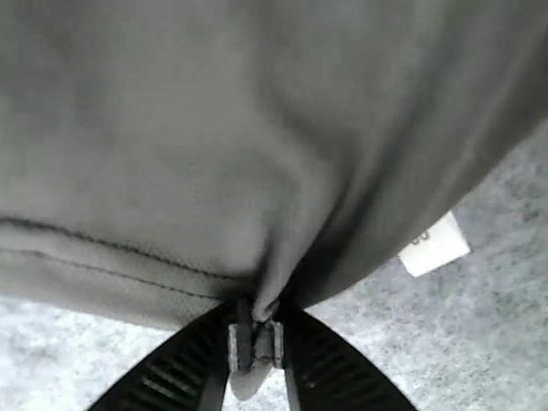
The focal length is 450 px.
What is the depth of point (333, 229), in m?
0.113
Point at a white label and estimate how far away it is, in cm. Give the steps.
Pixel: (436, 244)
Edges: (401, 261), (461, 231)
Apparent span = sqrt((461 - 401)**2 + (261 - 231)**2) = 67 px
Real span ~ 1.6 cm
Distance from the camera = focal length * real span / apparent span = 450 * 1.6 / 67 = 10.7 cm
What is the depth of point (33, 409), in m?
0.139
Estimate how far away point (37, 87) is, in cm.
8.9
